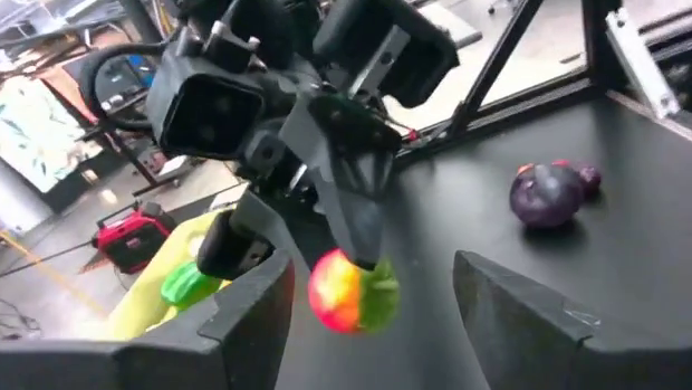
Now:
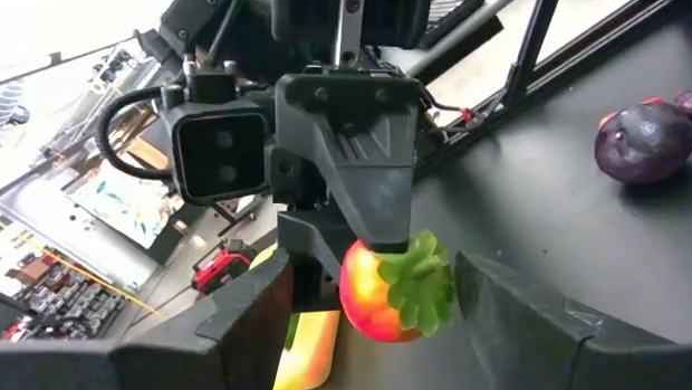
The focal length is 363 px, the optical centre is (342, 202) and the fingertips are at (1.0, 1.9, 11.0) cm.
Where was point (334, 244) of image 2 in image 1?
[296, 238]
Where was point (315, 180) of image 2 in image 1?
[286, 171]
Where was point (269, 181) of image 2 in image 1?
[248, 158]
